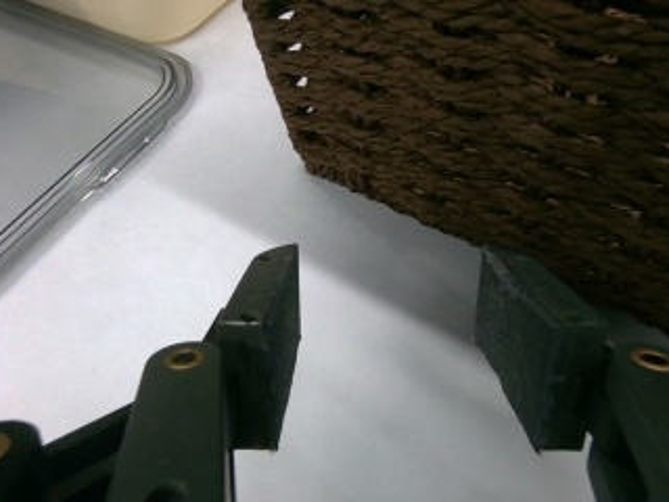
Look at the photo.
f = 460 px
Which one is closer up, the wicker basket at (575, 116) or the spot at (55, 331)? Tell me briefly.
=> The nearer one is the wicker basket at (575, 116).
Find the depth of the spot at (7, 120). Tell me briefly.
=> That's 21.7 centimetres.
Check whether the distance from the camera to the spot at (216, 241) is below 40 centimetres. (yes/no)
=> yes
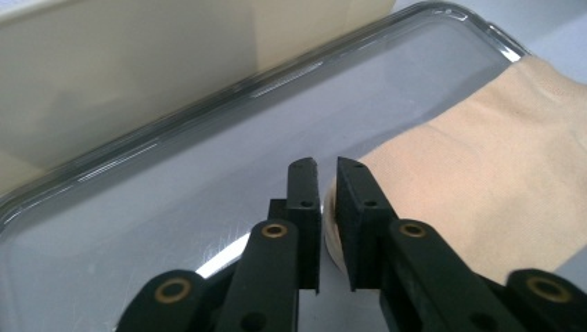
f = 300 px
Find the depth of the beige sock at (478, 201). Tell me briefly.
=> That's 12.6 centimetres.
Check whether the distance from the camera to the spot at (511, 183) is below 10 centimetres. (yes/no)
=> no
